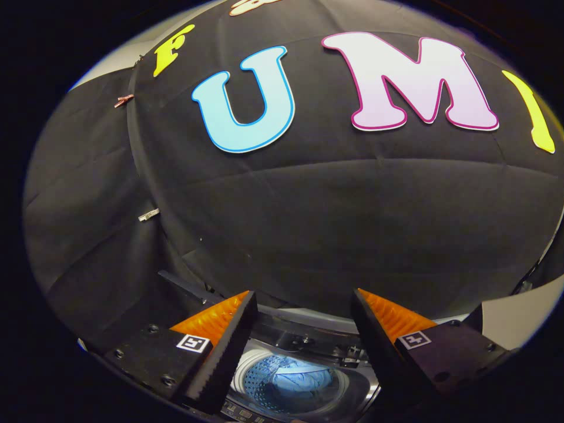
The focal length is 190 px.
**Say which is nearer to the lens: the surface at (364, 150) or the booth at (335, 223).**
the surface at (364, 150)

**Calculate the distance from the booth at (335, 223) to the surface at (333, 147).**
20.7 cm

**camera to the surface at (333, 147) distance pls**
36.7 cm

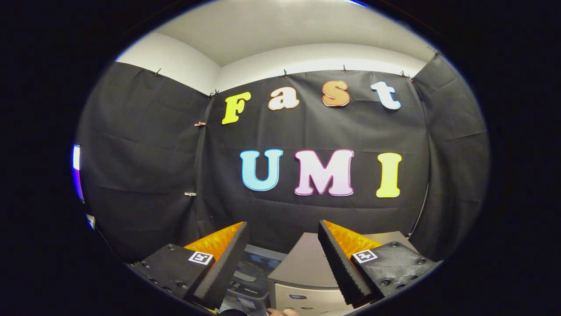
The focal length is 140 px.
**Say which is nearer to the lens: the washing machine at (302, 267) or the surface at (200, 217).**
the washing machine at (302, 267)

**Calculate the distance from the surface at (205, 126) to the surface at (217, 156).**
41.5 cm

**camera to the surface at (315, 267) distance pls**
26.0 cm

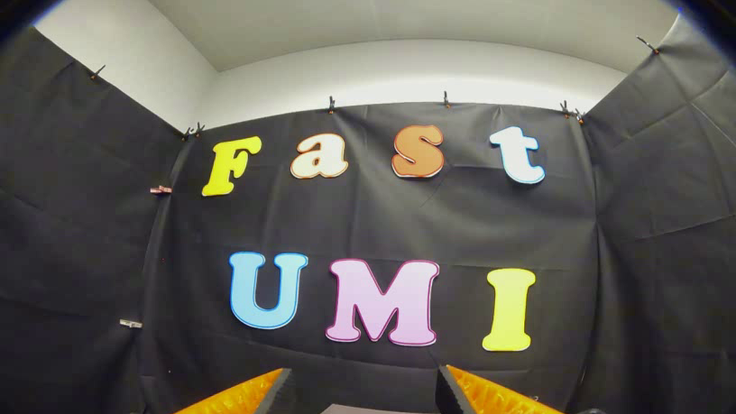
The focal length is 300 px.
**Say which is nearer to the lens: the surface at (263, 194) or the surface at (519, 55).**
the surface at (263, 194)

**Calculate the distance from the surface at (289, 215) to the surface at (519, 55).**
172.2 cm

**camera to the surface at (345, 87) distance pls**
150.5 cm

